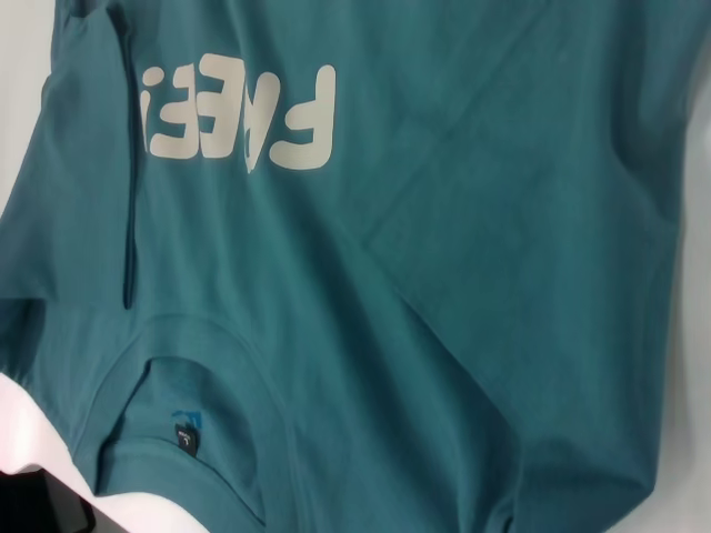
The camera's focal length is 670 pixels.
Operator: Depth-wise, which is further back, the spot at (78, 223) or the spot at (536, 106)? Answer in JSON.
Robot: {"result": "spot at (78, 223)"}
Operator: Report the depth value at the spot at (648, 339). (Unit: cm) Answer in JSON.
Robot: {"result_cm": 20}
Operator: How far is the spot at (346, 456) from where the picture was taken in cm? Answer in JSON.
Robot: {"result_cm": 27}
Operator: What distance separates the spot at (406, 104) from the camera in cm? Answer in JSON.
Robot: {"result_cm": 27}
